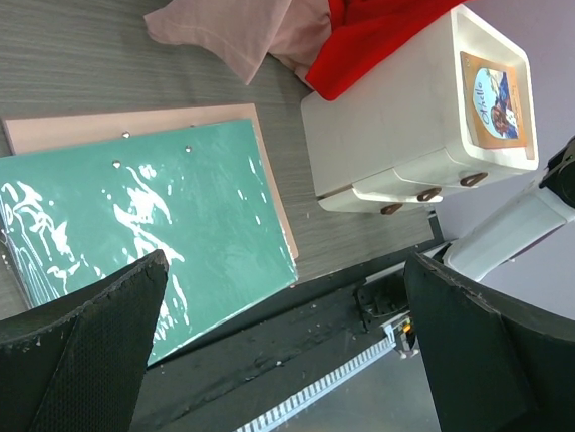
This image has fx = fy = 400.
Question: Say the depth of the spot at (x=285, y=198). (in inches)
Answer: 23.5 in

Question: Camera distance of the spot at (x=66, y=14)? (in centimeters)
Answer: 44.7 cm

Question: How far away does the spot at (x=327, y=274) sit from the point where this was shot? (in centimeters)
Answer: 61.9 cm

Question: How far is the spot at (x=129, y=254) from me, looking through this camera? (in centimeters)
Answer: 41.7 cm

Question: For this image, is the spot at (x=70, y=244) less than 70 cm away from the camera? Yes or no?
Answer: yes

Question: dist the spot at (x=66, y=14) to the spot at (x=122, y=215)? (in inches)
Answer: 9.6 in

